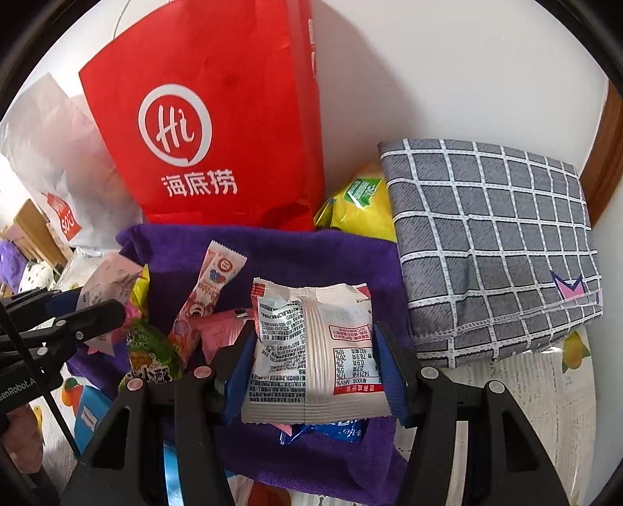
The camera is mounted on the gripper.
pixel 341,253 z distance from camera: 22.1 cm
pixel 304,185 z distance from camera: 20.4 cm
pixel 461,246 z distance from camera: 19.1 cm
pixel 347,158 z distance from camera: 28.4 cm
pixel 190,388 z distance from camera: 6.5 cm
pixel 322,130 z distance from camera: 25.8 cm
